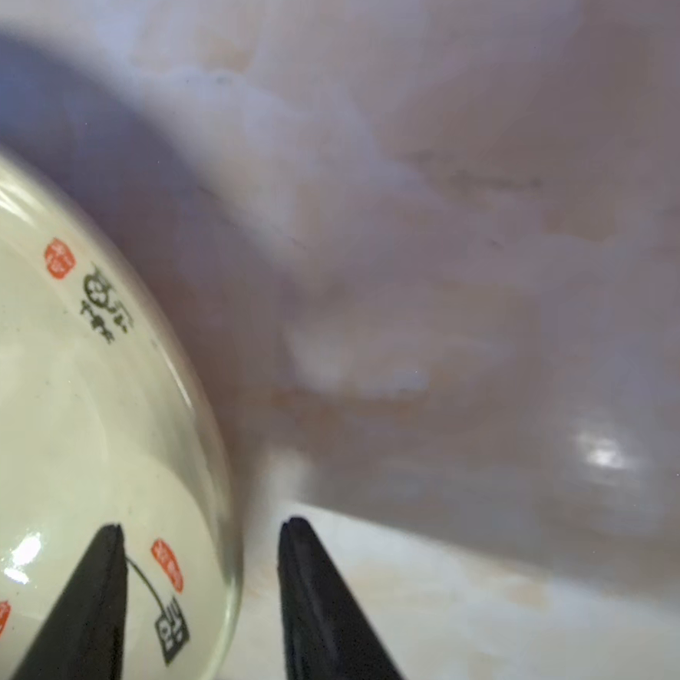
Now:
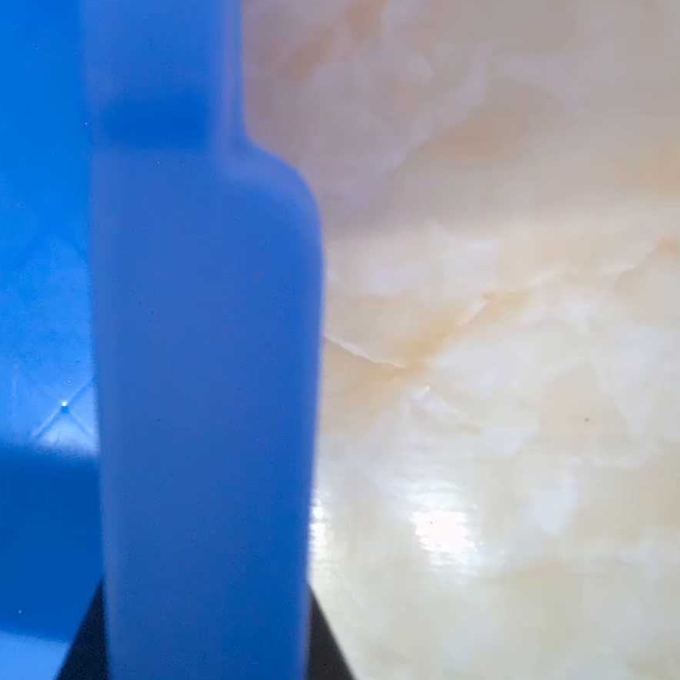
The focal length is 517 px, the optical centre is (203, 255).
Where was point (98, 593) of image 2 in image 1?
moved
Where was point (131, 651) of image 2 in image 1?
moved
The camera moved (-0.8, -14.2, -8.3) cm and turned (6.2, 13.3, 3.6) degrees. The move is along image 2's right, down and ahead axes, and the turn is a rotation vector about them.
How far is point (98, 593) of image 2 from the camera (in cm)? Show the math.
Same point in image 1: it moved, so can't triangulate
Depth by eye: about 7.0 cm
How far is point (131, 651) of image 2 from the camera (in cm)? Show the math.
Same point in image 1: it moved, so can't triangulate
Depth by eye: about 5.5 cm
